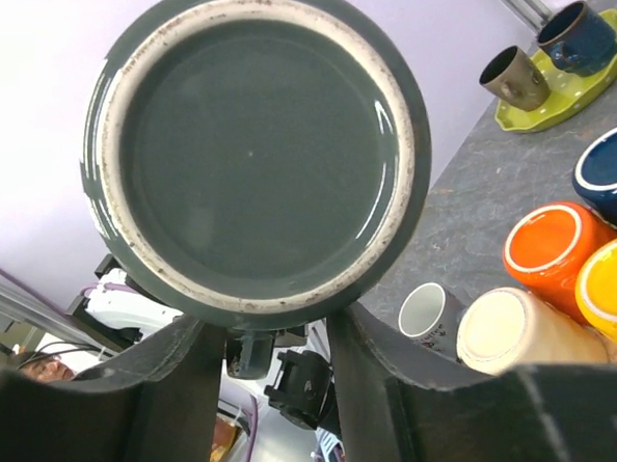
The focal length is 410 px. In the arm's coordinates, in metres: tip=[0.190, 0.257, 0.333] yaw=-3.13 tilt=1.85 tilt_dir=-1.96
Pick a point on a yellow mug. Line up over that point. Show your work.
Yellow mug: pixel (597, 277)
Going straight down, the gripper lands: below the image
Offset right in the image ≈ 0.086 m
Offset up in the image ≈ 0.130 m
Image right, in the arm's axes = (cos(yaw), sin(yaw)) = (cos(-3.13), sin(-3.13)) = (-1.000, -0.012)
Image up, in the arm's axes = (-sin(yaw), cos(yaw)) = (0.012, -1.000)
Move = offset right * image right + offset up * image up = 0.086 * (-1.000, -0.012) + 0.130 * (0.012, -1.000) = (-0.084, -0.131) m
New position = tip + move = (0.190, 0.257) + (-0.084, -0.131) = (0.106, 0.126) m
Distance to move = sqrt((-0.084)^2 + (-0.131)^2) = 0.156 m
Lined up before the move (within 0.02 m)? 0.156 >= 0.02, so no
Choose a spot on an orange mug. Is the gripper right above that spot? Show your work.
Orange mug: pixel (551, 243)
Going straight down, the gripper lands: below the image
Offset right in the image ≈ 0.088 m
Offset up in the image ≈ 0.188 m
Image right, in the arm's axes = (cos(yaw), sin(yaw)) = (cos(-3.13), sin(-3.13)) = (-1.000, -0.012)
Image up, in the arm's axes = (-sin(yaw), cos(yaw)) = (0.012, -1.000)
Move = offset right * image right + offset up * image up = 0.088 * (-1.000, -0.012) + 0.188 * (0.012, -1.000) = (-0.086, -0.189) m
New position = tip + move = (0.190, 0.257) + (-0.086, -0.189) = (0.104, 0.068) m
Distance to move = sqrt((-0.086)^2 + (-0.189)^2) = 0.208 m
Lined up (within 0.02 m)? 0.208 >= 0.02, so no
